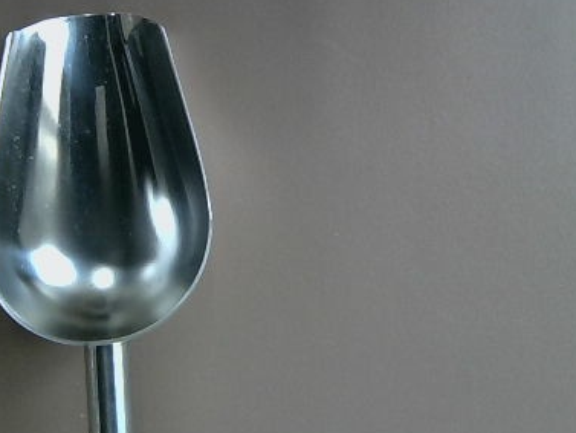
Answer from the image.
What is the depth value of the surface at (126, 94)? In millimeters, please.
306 mm

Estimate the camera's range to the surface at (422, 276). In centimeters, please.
34.4 cm

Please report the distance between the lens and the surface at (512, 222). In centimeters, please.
34.5 cm

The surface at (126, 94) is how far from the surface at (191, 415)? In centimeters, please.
15.5 cm

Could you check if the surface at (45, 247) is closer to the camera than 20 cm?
No

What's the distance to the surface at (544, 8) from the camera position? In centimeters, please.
33.5 cm

